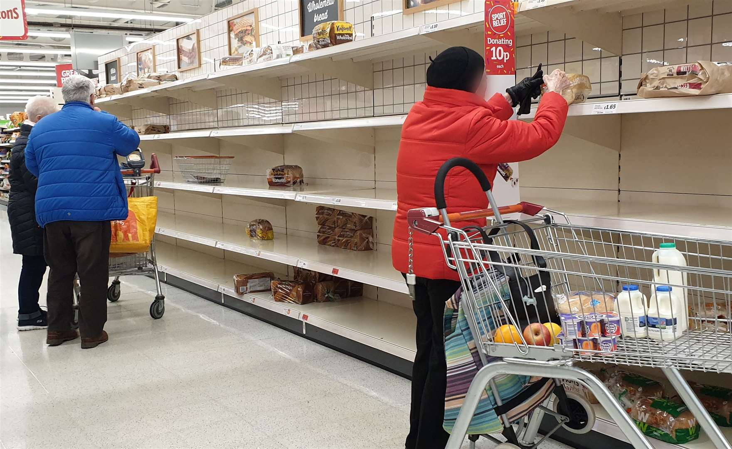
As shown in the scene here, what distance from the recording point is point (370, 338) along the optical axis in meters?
3.59

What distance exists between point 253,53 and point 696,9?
3098 mm

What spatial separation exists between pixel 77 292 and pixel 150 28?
11.4 metres

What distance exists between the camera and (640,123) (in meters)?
2.79

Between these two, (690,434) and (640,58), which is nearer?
(690,434)

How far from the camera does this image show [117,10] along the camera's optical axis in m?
11.1

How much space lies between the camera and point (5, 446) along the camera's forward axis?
2773 millimetres

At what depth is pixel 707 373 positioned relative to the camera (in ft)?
8.63

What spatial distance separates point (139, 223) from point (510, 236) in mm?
2943

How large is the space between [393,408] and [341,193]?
4.92 ft

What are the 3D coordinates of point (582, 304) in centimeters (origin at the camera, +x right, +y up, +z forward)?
(56, -21, 162)

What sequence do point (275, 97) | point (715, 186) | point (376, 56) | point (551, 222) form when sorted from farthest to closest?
point (275, 97)
point (376, 56)
point (715, 186)
point (551, 222)

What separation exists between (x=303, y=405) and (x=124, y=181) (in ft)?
9.25

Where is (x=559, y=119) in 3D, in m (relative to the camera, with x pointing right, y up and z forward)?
(0.69, 0.37, 2.21)

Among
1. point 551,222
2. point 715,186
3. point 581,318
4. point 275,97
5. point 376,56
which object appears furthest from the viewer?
point 275,97

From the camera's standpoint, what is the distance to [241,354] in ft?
13.0

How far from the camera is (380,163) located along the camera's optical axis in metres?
4.36

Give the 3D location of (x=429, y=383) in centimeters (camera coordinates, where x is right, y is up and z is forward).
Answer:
(24, -61, 237)

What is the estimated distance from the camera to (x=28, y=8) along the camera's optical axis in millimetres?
10945

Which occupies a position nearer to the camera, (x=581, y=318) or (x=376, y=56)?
(x=581, y=318)

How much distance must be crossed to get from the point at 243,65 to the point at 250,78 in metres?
0.26

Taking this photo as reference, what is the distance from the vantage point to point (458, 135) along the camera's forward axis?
2.20 m

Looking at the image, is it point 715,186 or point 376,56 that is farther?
point 376,56
